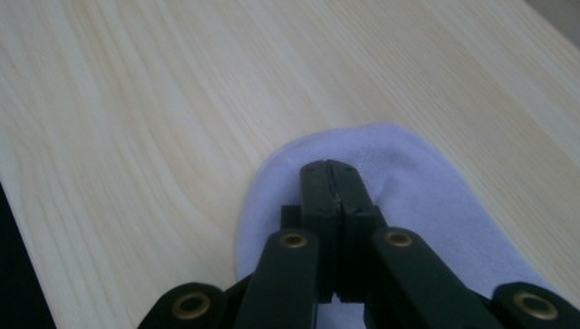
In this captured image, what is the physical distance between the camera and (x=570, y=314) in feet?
0.167

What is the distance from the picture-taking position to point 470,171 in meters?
0.129

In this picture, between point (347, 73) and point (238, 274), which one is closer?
point (238, 274)

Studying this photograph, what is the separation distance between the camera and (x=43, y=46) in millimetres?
130

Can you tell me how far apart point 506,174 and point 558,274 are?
4.0cm

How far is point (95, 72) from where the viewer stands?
129 millimetres

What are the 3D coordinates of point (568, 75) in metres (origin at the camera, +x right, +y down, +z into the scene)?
(0.134, -0.043, 0.152)

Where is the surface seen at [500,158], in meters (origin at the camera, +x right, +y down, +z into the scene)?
(0.088, -0.002, 0.132)

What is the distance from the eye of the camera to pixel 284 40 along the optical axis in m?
0.143

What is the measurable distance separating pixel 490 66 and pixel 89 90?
0.174 m

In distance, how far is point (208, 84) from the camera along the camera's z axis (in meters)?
0.132

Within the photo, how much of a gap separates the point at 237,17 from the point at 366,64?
62 mm

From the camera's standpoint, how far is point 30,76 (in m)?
0.125

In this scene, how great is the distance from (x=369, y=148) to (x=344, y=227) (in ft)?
0.136

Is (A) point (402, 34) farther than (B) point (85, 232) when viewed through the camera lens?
Yes

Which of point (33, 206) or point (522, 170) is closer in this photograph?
point (33, 206)

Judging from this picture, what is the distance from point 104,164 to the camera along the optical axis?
0.382ft
